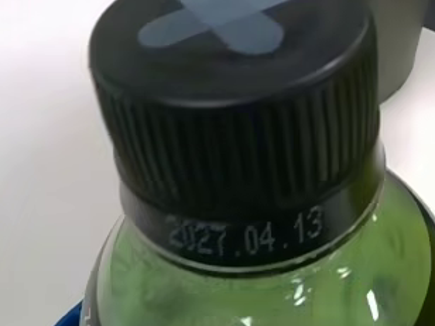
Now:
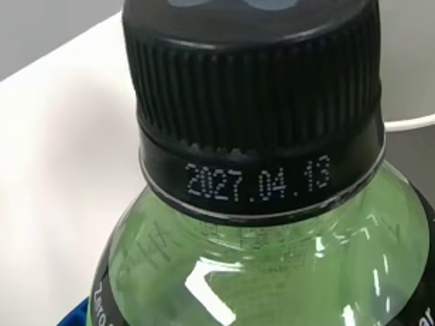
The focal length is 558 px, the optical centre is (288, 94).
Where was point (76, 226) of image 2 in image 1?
out of view
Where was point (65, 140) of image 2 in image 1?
out of view
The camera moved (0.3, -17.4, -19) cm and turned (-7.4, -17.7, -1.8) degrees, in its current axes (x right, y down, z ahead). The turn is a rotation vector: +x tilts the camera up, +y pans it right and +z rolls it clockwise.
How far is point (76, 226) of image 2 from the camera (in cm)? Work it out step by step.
Same point in image 1: out of view, so can't triangulate
Estimated depth ≈ 63.4 cm
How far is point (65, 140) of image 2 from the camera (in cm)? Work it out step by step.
Same point in image 1: out of view, so can't triangulate
Estimated depth ≈ 73.9 cm
